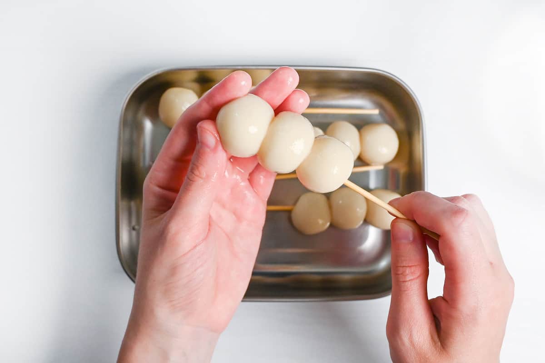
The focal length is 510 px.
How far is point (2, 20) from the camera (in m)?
0.375
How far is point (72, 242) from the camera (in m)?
0.360
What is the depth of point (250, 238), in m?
0.319
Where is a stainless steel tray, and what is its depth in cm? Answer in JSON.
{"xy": [279, 240], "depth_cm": 37.0}
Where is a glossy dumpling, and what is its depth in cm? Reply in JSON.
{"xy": [244, 125], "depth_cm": 25.1}
